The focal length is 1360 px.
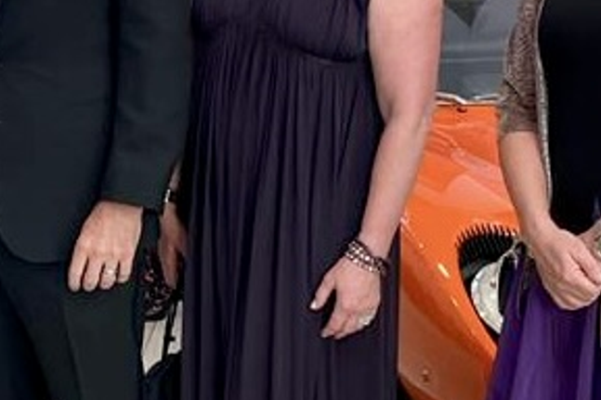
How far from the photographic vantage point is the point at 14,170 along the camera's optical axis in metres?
2.02

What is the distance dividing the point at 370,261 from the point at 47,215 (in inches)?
19.3

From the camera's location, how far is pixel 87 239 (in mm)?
2029

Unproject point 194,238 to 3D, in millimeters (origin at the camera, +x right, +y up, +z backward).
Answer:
(-166, -61, -2136)

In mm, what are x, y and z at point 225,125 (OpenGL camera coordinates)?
(-113, 112, -2047)

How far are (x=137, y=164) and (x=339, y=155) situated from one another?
0.30 metres

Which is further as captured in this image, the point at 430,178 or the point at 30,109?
the point at 430,178

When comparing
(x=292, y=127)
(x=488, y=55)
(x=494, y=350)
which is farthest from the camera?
(x=488, y=55)

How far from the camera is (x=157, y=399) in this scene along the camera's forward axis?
7.60 ft

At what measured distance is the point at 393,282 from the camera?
2.09 m

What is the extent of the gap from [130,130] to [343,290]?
39 cm

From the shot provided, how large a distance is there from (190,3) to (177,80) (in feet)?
0.45

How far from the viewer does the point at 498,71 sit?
11.4 feet

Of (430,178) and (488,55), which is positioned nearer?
(430,178)

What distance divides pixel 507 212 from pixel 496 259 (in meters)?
0.13

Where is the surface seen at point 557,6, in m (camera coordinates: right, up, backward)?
(0.37, 0.28, -1.98)

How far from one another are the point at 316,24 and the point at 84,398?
721mm

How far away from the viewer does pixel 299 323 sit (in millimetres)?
2047

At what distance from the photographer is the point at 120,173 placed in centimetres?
200

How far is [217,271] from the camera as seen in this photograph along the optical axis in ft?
6.93

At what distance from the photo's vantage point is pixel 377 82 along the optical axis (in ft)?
6.45

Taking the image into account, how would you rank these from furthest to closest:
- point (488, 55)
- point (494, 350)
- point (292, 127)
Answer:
point (488, 55) > point (494, 350) > point (292, 127)

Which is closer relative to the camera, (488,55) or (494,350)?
(494,350)
